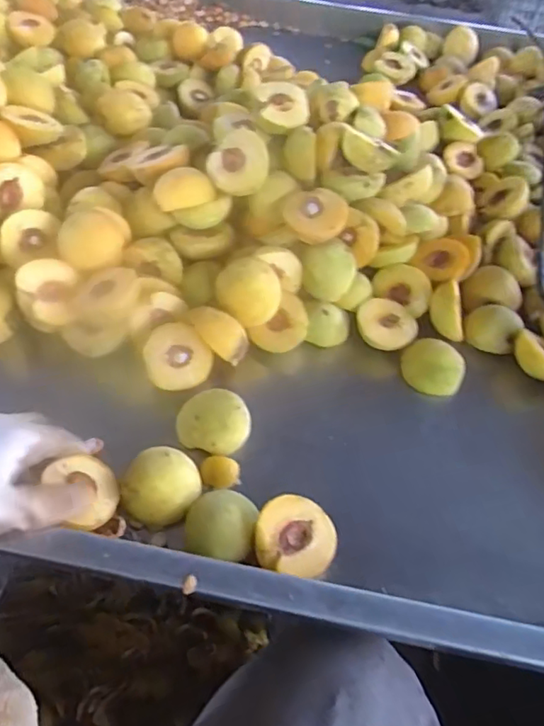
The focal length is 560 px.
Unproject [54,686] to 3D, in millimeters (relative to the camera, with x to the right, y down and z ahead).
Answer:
(-218, 325, 566)

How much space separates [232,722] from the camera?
34.5 cm

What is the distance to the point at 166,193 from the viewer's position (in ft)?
1.737

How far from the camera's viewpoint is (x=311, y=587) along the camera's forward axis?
0.362 metres

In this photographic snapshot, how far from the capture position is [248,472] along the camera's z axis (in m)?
0.467

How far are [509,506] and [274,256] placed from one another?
303 millimetres

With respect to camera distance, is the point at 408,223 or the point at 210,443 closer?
the point at 210,443

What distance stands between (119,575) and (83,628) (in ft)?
1.018

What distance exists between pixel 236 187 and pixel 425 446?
30.4cm

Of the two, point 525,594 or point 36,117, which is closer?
point 525,594

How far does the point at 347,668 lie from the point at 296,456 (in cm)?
17.1

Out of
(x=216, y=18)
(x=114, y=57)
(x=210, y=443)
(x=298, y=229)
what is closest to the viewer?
(x=210, y=443)

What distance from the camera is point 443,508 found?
46.1 cm

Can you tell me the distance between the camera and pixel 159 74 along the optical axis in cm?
79.9

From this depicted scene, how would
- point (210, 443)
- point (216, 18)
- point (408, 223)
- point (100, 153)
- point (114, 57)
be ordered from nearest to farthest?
point (210, 443)
point (408, 223)
point (100, 153)
point (114, 57)
point (216, 18)

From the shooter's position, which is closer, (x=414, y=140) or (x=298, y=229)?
(x=298, y=229)

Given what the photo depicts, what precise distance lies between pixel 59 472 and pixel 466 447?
1.112ft

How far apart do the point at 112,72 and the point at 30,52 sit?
12.2 cm

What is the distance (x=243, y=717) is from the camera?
0.344m

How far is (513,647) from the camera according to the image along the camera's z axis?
35.1 cm

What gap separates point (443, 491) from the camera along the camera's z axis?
1.540ft

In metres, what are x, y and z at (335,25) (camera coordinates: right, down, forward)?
(0.122, -0.648, 1.054)

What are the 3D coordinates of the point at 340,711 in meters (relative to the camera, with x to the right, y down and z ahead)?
(0.041, 0.209, 0.337)
